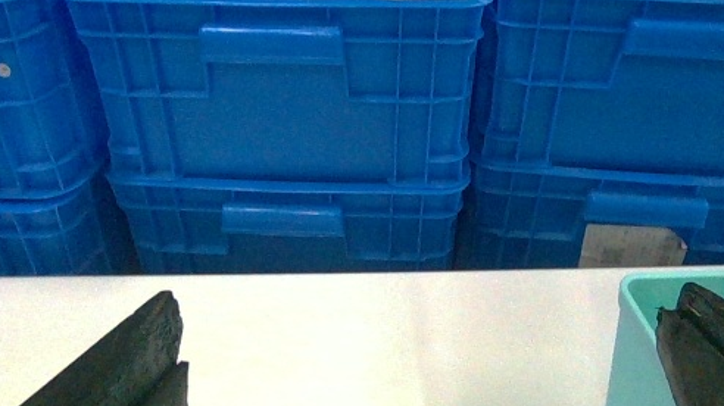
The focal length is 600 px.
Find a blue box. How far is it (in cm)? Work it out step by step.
Pixel: (227, 80)
Endpoints: (84, 42), (474, 51)
Size in the image = sqrt((474 - 84)**2 + (51 - 42)**2) = 390 px
Actual size ~ 29.0 cm
Distance from the camera = focal length * actual size / size in the image = 600 * 29.0 / 390 = 44.6 cm
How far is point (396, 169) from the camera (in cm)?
49.7
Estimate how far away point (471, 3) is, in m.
0.424
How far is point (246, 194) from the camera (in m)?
0.508
